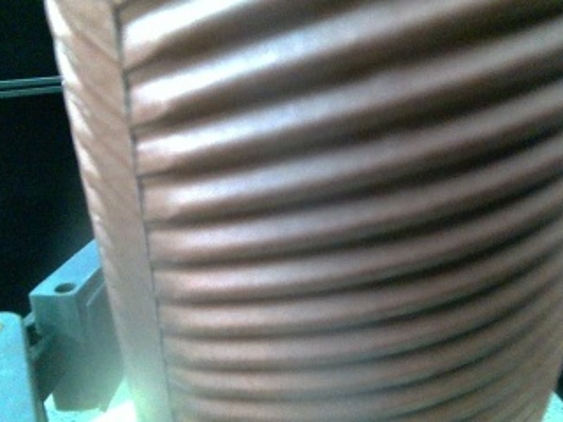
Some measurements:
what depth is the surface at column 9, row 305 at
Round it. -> Approx. 1.11 meters
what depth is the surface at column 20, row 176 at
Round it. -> Approx. 1.03 meters
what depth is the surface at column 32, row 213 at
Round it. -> Approx. 1.08 meters
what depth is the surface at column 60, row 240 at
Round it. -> Approx. 1.15 meters
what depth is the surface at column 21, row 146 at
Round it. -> Approx. 1.02 meters
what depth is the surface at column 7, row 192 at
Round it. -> Approx. 1.03 meters
